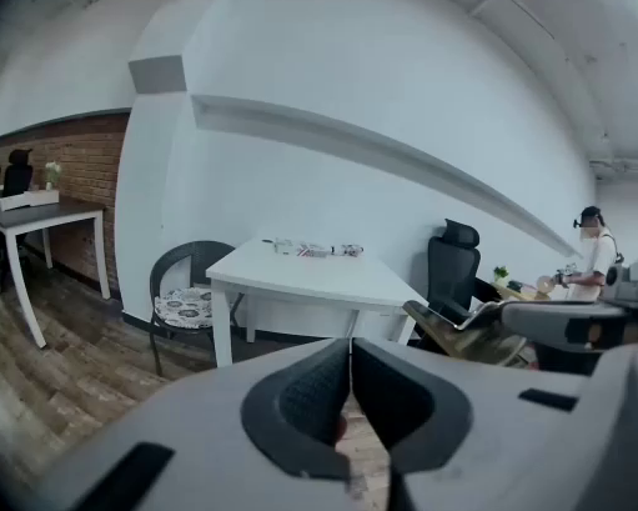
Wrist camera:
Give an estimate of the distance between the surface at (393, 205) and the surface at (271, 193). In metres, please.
0.780 m
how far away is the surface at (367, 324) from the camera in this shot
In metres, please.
1.351 m
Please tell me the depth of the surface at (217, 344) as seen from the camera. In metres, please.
0.702 m
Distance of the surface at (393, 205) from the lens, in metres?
1.146 m
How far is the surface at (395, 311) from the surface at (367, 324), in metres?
0.760 m
